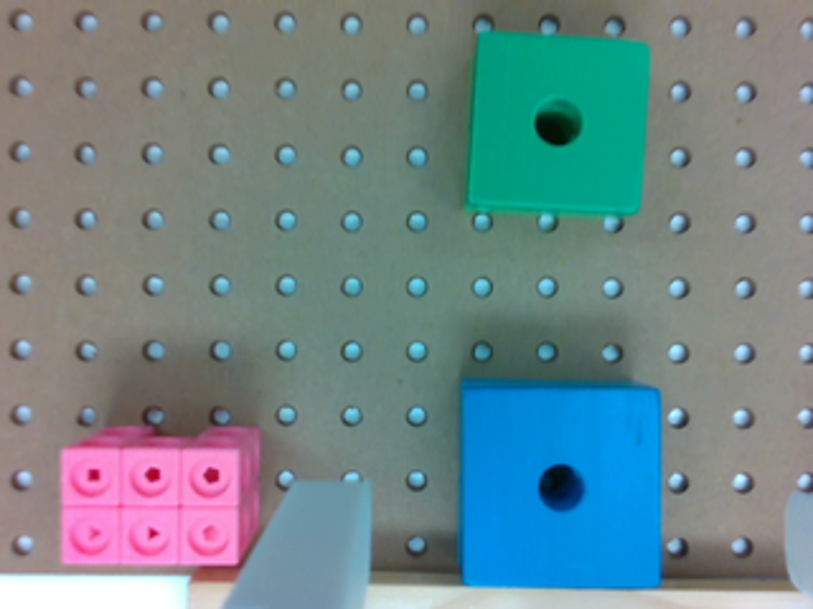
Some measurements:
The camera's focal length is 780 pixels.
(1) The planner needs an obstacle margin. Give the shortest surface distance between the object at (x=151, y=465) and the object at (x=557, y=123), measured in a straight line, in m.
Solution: About 0.127 m
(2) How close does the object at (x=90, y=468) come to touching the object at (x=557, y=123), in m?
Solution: About 0.142 m
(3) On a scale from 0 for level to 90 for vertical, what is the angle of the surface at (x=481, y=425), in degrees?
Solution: About 1 deg
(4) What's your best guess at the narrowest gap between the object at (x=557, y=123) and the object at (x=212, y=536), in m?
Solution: About 0.128 m
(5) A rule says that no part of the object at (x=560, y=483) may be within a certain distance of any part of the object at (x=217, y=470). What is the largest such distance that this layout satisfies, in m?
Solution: About 0.072 m
